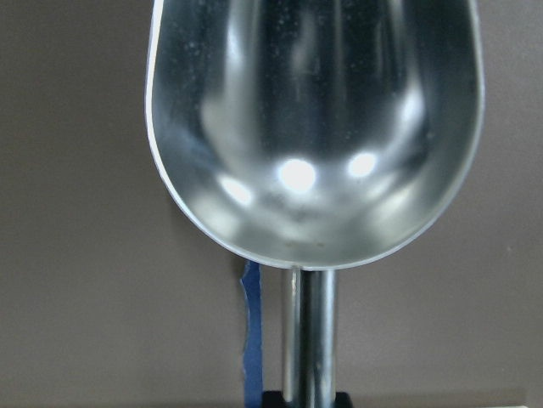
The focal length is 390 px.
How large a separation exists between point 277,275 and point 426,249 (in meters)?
0.07

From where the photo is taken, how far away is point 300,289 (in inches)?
4.34

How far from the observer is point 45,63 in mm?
155

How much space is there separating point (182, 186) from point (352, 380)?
146 millimetres

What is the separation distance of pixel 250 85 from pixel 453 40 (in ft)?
0.24

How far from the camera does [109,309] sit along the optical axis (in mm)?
190

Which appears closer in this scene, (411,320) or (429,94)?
(429,94)

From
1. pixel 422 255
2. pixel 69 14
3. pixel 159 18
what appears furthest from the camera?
pixel 422 255

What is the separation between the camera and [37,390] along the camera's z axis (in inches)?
8.00

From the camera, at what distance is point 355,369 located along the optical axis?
204 millimetres

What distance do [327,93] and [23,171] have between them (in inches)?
5.21

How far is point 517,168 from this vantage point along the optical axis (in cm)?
17.4

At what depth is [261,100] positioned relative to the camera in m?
0.14

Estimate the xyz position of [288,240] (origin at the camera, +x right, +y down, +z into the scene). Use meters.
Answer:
(0.005, 0.012, 0.123)

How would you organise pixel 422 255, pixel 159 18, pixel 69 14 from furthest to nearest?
pixel 422 255 > pixel 69 14 > pixel 159 18

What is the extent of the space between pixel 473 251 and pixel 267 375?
11.9cm

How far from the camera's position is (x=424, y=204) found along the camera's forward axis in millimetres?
133

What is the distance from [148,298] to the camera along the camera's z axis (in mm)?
188

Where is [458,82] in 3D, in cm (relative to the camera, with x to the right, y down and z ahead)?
(6.7, -4.3, 14.0)

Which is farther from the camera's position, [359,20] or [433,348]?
[433,348]

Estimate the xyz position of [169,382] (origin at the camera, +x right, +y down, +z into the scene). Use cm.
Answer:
(-5.4, 9.3, 20.4)

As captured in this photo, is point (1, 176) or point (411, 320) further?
point (411, 320)

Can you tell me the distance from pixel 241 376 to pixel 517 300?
14.5cm
